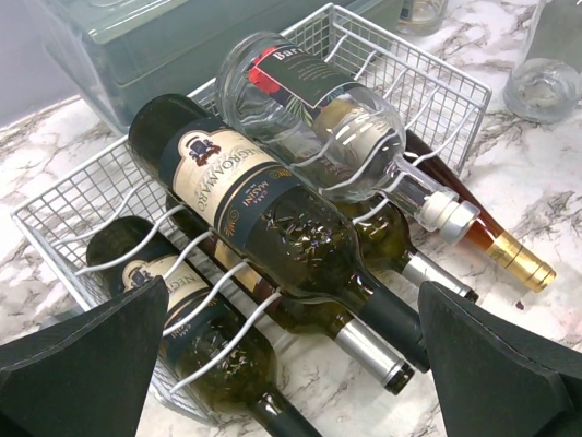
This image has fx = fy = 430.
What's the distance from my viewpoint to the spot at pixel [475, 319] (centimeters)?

Approx. 10 cm.

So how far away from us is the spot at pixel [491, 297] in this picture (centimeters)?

Approx. 43 cm.

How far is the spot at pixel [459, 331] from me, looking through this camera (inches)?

Approx. 4 in.

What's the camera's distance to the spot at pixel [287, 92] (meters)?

Approx. 0.33 m.

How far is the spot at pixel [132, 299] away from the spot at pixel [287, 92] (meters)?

Approx. 0.24 m.

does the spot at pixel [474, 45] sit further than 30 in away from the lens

No.

